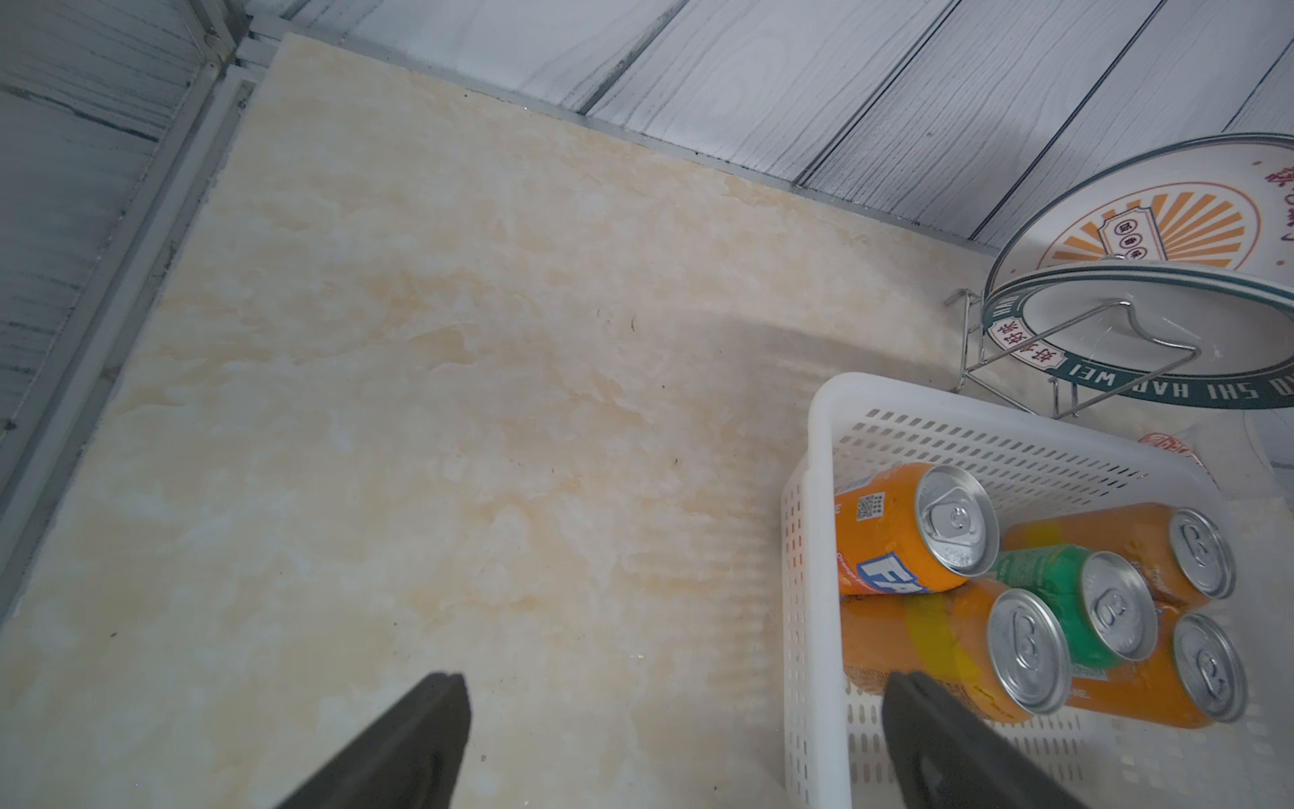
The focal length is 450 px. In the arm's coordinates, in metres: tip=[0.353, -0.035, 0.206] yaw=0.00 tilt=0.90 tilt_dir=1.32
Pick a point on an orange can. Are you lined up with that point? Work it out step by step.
Orange can: at (918, 537)
Going straight down, the gripper lands at: (559, 641)
Gap right in the image ≈ 0.155 m
Gap up in the image ≈ 0.045 m
Image right, in the arm's axes = (cos(yaw), sin(yaw)) = (cos(0.00), sin(0.00)) = (1.000, 0.000)
Image up, in the arm's axes = (-sin(yaw), cos(yaw)) = (0.000, 1.000)
Move = gap right × image right + gap up × image up = 0.155 × (1.000, 0.000) + 0.045 × (0.000, 1.000) = (0.155, 0.045) m
New position = tip + move = (0.353, -0.035) + (0.155, 0.045) = (0.508, 0.010) m
Length of the move = √(0.155² + 0.045²) = 0.161 m
Lined up (within 0.02 m)? 0.161 ≥ 0.02, so no
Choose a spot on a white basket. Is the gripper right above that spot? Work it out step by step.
White basket: at (1049, 467)
Going straight down, the gripper lands at: (559, 641)
Gap right in the image ≈ 0.328 m
Gap up in the image ≈ 0.105 m
Image right, in the arm's axes = (cos(yaw), sin(yaw)) = (cos(0.00), sin(0.00)) = (1.000, 0.000)
Image up, in the arm's axes = (-sin(yaw), cos(yaw)) = (0.000, 1.000)
Move = gap right × image right + gap up × image up = 0.328 × (1.000, 0.000) + 0.105 × (0.000, 1.000) = (0.328, 0.105) m
New position = tip + move = (0.353, -0.035) + (0.328, 0.105) = (0.681, 0.070) m
Length of the move = √(0.328² + 0.105²) = 0.344 m
Lined up (within 0.02 m)? 0.344 ≥ 0.02, so no
